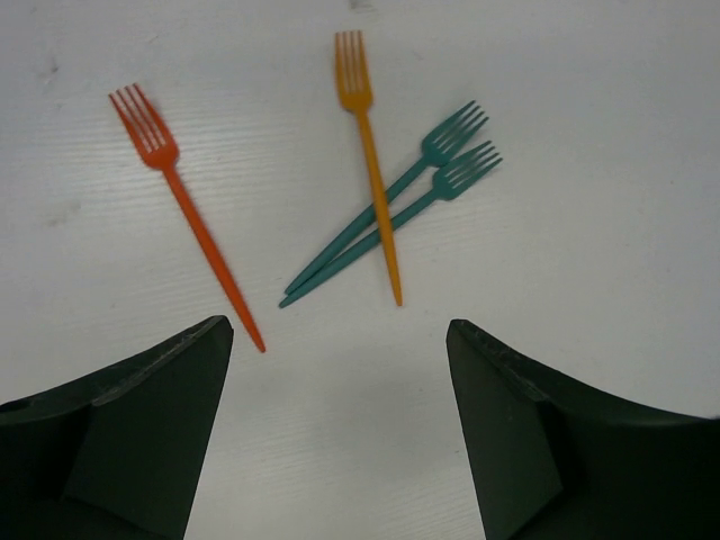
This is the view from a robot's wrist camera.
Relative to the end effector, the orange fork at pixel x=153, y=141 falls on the left.
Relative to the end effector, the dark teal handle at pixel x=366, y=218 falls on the right.
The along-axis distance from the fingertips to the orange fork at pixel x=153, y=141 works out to 150 mm.
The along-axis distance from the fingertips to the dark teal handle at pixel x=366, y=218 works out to 132 mm.
